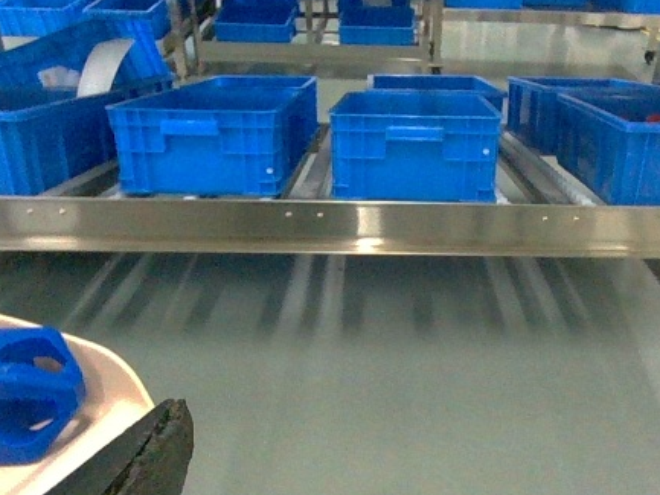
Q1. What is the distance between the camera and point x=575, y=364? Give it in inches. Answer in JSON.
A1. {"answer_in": 47.1}

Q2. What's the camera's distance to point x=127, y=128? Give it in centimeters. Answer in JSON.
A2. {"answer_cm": 118.5}

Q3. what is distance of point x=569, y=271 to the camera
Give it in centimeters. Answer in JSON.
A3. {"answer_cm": 151.3}

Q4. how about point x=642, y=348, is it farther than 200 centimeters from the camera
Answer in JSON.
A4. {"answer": false}

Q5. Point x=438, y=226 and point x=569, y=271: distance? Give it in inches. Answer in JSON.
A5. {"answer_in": 23.5}

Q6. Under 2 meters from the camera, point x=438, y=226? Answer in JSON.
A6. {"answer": true}

